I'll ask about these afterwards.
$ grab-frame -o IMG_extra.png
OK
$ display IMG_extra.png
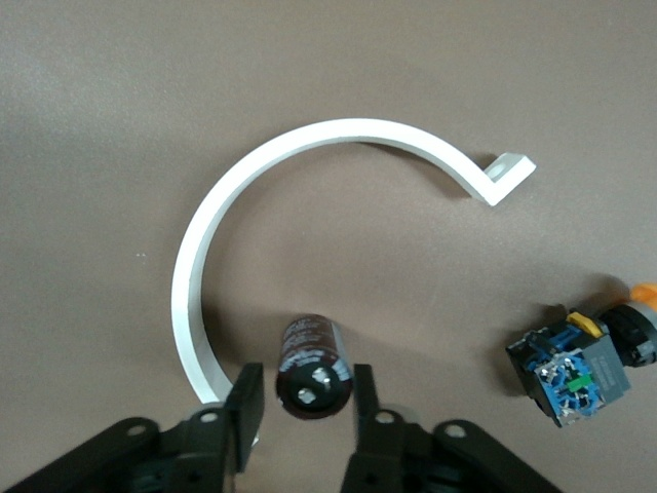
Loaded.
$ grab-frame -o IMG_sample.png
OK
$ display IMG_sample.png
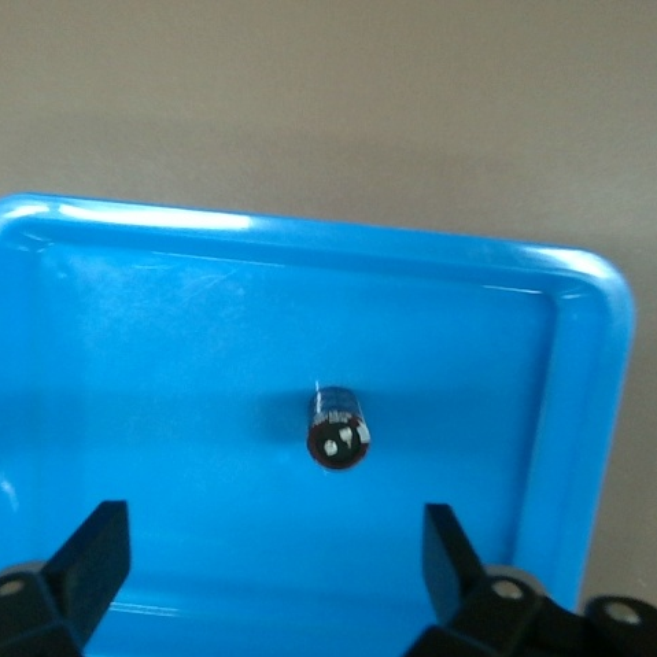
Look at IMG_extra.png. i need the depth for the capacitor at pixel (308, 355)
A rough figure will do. 15 cm
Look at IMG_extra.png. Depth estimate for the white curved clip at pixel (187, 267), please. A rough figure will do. 16 cm
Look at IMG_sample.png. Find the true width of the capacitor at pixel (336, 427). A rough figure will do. 3 cm
